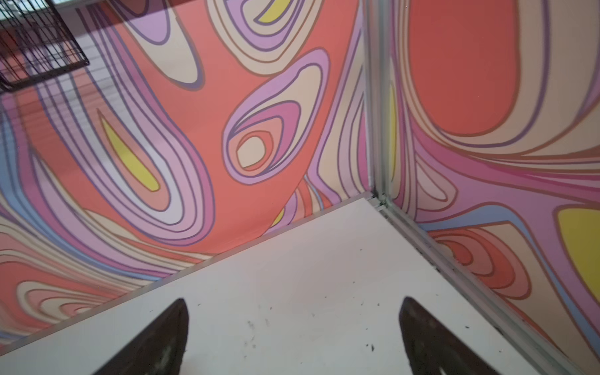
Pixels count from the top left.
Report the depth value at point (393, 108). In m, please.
0.427 meters
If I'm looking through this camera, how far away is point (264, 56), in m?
0.364 meters
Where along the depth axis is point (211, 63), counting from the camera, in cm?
34.7 centimeters
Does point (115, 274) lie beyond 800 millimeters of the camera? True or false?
False
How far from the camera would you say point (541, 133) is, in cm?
23.1 centimeters
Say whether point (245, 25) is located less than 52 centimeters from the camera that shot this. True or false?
True
